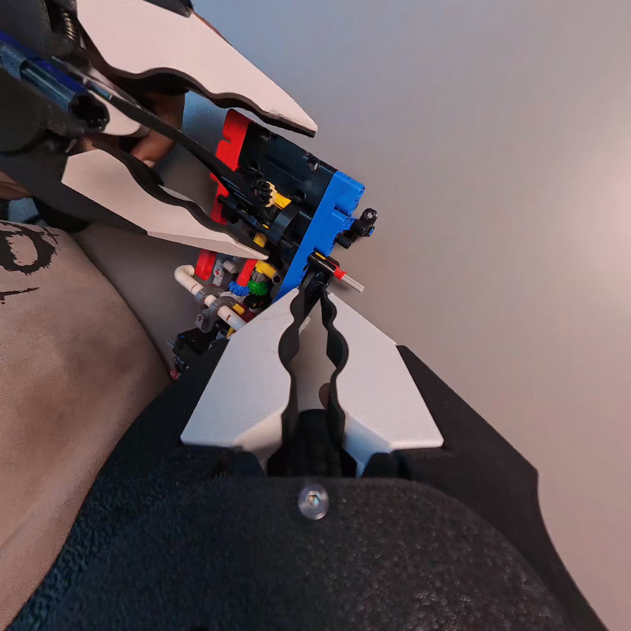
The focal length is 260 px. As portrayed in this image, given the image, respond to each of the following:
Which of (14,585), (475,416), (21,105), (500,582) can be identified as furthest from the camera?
(14,585)

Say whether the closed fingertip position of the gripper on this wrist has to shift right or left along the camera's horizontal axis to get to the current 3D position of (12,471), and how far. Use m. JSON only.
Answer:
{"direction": "left", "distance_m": 0.226}

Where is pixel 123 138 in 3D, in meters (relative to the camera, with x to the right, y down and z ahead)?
(-0.127, -0.117, 0.175)

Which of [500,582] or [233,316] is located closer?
[500,582]

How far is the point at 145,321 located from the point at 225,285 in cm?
17.5

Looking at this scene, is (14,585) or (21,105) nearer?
(21,105)

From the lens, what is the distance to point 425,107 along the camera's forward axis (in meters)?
0.147

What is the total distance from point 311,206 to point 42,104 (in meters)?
0.121

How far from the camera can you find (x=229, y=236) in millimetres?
144

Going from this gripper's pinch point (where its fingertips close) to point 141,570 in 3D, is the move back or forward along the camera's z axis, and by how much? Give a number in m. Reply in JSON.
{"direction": "back", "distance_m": 0.111}

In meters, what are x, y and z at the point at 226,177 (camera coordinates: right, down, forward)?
(-0.043, -0.066, 0.127)

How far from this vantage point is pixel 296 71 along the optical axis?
0.559 feet

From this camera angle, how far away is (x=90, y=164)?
125 millimetres

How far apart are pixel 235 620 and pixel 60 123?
184 mm

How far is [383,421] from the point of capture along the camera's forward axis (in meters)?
0.068

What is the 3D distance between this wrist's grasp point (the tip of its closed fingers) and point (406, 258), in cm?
6.4

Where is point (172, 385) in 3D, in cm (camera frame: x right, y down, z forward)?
(-4.2, 2.1, 7.7)

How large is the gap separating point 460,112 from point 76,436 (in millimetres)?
362

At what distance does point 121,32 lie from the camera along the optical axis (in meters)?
0.106

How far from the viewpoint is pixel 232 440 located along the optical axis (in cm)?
6.4

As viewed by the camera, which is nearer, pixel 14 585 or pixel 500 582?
pixel 500 582

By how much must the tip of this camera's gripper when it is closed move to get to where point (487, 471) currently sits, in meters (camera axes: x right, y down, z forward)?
(0.038, 0.049, -0.095)

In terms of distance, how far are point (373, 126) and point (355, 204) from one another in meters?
0.065

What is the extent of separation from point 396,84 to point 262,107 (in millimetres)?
84

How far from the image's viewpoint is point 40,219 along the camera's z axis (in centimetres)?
31.2

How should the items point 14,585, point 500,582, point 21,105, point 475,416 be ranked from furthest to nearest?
point 14,585 > point 21,105 > point 475,416 > point 500,582

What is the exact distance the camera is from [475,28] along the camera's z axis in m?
0.131
